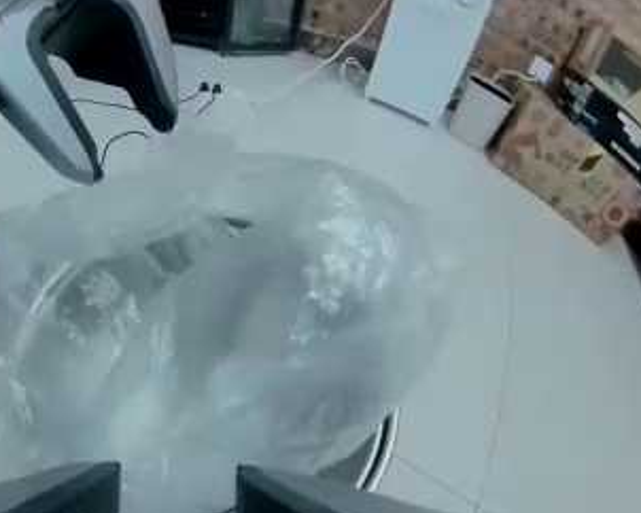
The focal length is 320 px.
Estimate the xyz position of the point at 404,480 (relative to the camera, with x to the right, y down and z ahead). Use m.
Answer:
(0.155, 0.329, 0.451)

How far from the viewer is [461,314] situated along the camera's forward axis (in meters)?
0.712

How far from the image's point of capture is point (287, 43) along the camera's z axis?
150.9 cm

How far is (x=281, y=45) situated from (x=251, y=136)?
0.902 meters

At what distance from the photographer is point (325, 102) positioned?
3.927 ft

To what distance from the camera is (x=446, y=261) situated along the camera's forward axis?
806mm

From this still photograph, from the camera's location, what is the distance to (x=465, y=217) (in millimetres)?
968

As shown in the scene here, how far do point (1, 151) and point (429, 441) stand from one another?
1250 mm

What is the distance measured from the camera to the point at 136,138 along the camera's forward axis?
0.767m

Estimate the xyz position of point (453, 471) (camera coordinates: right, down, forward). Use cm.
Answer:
(24.7, 33.4, 48.9)

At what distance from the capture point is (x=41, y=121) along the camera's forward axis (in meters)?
0.111

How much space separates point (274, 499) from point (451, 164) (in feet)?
4.071

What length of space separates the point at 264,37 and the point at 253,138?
0.880 meters

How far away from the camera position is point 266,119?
994mm

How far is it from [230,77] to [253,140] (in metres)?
0.494

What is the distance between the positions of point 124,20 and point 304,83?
1.267m

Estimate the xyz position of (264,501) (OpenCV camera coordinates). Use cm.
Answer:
(-1.1, 7.2, 8.0)

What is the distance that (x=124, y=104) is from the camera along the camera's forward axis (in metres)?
0.876
